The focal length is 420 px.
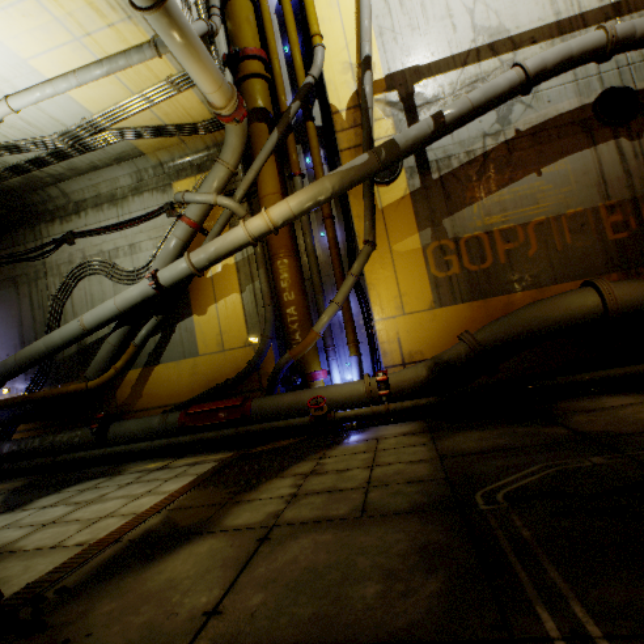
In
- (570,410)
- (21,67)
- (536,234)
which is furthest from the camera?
(536,234)

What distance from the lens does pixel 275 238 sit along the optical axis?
31.7 feet

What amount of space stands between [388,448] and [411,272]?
4764 millimetres

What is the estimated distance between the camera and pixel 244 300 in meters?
9.98

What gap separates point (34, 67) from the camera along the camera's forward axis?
6945 mm

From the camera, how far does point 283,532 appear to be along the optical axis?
3.32 m

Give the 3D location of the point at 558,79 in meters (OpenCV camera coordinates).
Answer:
(4.90, -5.07, 9.08)

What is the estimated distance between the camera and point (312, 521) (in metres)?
3.44

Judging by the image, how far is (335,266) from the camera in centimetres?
969

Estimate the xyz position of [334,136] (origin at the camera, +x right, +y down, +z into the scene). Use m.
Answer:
(0.28, -4.54, 10.31)

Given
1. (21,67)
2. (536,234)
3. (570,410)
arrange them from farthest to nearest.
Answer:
(536,234), (21,67), (570,410)

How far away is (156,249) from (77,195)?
2.94 meters

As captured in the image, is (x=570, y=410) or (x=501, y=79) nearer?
(x=570, y=410)

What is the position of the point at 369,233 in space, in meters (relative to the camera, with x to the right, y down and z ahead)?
(1.01, -1.91, 9.13)

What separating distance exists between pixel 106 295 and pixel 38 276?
226 cm

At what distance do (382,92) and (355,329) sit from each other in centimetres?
547

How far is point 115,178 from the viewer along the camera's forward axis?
1071 cm

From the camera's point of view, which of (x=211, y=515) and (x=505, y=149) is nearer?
(x=211, y=515)

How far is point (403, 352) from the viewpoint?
927cm

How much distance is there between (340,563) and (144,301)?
8052 mm

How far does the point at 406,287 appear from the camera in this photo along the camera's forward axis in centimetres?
934

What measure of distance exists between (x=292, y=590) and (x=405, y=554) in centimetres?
73

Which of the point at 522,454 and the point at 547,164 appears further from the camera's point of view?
the point at 547,164
